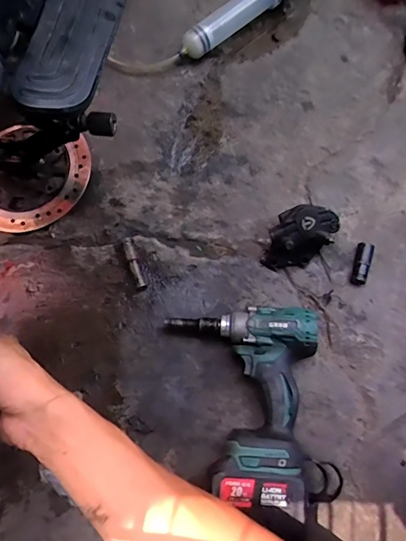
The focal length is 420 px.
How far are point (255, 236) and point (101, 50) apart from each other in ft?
1.117

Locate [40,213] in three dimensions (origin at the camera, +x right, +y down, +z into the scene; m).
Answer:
(-0.253, -0.090, 0.660)

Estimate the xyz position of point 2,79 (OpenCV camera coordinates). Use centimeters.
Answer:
(-16.3, -15.6, 34.6)

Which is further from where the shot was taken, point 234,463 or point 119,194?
point 119,194

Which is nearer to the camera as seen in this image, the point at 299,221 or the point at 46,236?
the point at 299,221

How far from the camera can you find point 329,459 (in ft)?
1.801

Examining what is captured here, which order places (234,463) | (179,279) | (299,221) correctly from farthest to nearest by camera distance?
(179,279) > (299,221) > (234,463)

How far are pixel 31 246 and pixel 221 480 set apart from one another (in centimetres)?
42.8

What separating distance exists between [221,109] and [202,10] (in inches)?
7.69

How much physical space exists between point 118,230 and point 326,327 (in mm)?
344

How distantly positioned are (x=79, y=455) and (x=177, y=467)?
262 mm

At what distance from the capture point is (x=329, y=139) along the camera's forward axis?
669 mm

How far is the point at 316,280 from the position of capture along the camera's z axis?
61.5 centimetres

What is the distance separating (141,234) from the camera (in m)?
0.654

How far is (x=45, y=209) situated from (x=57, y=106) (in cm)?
32.5

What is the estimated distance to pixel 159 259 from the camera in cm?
63.4

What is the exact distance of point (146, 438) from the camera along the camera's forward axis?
0.568 m

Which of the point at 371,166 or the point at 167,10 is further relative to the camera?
the point at 167,10

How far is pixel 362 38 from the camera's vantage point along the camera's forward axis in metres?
0.739

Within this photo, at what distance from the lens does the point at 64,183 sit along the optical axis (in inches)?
26.32

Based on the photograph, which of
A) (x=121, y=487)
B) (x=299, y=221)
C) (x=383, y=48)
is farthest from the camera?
(x=383, y=48)

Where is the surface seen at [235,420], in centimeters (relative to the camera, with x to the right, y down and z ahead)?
(4.4, 20.1, 56.8)

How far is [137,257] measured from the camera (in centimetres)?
62.2
